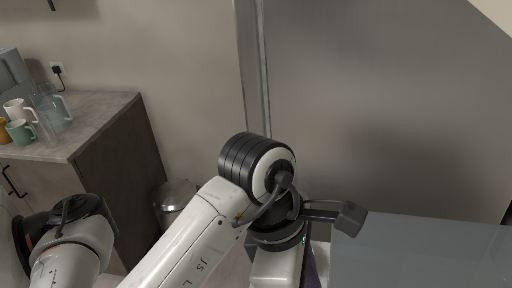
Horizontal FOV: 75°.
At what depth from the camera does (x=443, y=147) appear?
29.87 inches

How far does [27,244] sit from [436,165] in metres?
0.82

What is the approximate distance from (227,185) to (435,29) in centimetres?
54.3

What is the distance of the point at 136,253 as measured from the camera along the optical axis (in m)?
1.78

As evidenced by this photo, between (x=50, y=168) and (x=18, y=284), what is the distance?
104.6cm

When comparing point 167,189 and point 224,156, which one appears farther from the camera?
point 167,189

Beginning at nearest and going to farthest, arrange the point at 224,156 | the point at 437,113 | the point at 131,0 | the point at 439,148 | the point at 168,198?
the point at 224,156 → the point at 437,113 → the point at 439,148 → the point at 131,0 → the point at 168,198

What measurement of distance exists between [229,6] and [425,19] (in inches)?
36.45

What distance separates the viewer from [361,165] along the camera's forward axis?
2.751 ft

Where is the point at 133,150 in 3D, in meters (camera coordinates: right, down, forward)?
(-0.626, 0.033, 1.697)

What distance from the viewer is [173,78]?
1.63 meters

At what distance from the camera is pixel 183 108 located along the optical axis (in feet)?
5.65

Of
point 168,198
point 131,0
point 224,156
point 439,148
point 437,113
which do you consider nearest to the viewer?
point 224,156

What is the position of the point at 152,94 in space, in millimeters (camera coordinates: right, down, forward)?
(-535, -256, 1716)

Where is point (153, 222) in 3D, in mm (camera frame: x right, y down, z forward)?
(-598, 458, 1935)

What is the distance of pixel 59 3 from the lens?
1.53 m

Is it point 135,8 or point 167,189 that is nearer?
point 135,8

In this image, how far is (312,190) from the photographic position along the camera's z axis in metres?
0.92

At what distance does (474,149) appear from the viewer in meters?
0.74

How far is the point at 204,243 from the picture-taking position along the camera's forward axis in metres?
0.28

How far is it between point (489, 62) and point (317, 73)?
1.064ft

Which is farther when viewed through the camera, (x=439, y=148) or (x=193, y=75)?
(x=193, y=75)

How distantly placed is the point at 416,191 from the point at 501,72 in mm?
338
